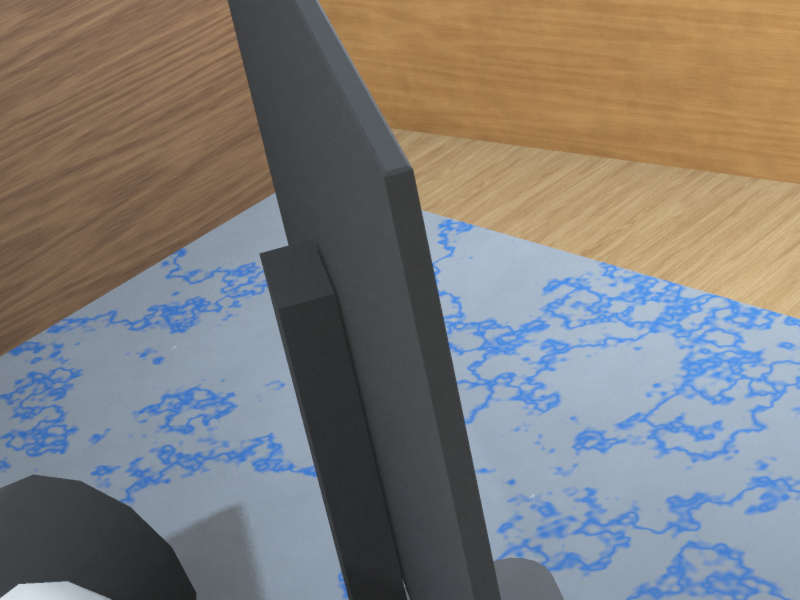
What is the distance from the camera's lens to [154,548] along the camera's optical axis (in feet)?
2.31

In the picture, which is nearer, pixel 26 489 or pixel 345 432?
pixel 26 489

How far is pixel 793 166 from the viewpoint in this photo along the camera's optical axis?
9.575ft

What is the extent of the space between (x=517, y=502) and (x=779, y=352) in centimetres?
21.5

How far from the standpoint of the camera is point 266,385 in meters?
1.25

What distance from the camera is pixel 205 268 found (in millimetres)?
1418

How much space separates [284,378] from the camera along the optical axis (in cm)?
125.2

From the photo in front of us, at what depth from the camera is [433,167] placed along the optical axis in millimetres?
3239

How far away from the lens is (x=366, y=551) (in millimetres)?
828

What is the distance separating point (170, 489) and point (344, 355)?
41.4 cm

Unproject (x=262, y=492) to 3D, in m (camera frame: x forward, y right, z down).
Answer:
(1.137, -0.088, 0.123)

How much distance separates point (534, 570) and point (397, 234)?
0.56 meters

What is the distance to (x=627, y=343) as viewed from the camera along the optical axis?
120.8 cm

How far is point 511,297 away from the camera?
1.29 metres

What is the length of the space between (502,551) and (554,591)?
6.2 centimetres

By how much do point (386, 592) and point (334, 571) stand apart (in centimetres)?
21.6

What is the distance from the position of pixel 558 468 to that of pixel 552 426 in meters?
0.05

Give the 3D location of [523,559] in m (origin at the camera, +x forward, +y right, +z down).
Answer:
(1.015, 0.070, 0.147)

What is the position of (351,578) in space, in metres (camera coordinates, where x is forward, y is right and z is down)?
(0.833, -0.023, 0.130)

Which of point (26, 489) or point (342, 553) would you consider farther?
point (342, 553)
